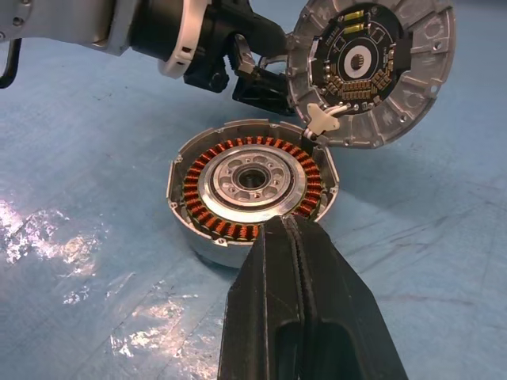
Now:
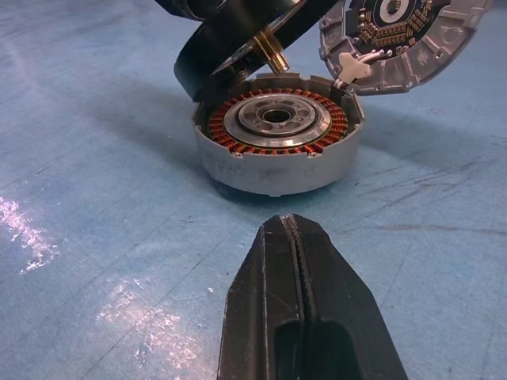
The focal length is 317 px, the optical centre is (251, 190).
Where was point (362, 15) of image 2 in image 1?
[327, 67]
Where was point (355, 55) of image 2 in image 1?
[323, 106]
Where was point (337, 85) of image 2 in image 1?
[308, 135]
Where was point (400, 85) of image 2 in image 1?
[368, 141]
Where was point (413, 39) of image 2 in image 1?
[377, 97]
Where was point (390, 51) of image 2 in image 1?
[356, 106]
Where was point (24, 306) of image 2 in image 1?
out of view
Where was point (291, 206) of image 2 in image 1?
hidden
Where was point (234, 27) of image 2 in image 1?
moved
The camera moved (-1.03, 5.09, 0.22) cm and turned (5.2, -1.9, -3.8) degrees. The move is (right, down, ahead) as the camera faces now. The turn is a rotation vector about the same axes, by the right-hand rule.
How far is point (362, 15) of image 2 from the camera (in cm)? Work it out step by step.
In image 1: (327, 67)
Lens distortion: small
Without the rotation = (327, 67) rotated by (-5.2, 1.9, 3.8) degrees = (343, 104)
Shift in y = 104 - 15 = 89 px
Pixels from centre = 104 - 190 = -86 px
Depth = (focal length × move down - pixels from centre × move ahead) / shift = (317 × 5.09 - (-86) × 0.22) / 89 = (1613.53 - (-18.92)) / 89 = 1632.45 / 89 = 18.3 cm
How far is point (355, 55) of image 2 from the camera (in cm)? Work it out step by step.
In image 1: (323, 106)
Lens distortion: small
Without the rotation = (323, 106) rotated by (-5.2, 1.9, 3.8) degrees = (337, 141)
Shift in y = 141 - 55 = 86 px
Pixels from centre = 141 - 190 = -49 px
Depth = (focal length × move down - pixels from centre × move ahead) / shift = (317 × 5.09 - (-49) × 0.22) / 86 = (1613.53 - (-10.78)) / 86 = 1624.31 / 86 = 18.9 cm
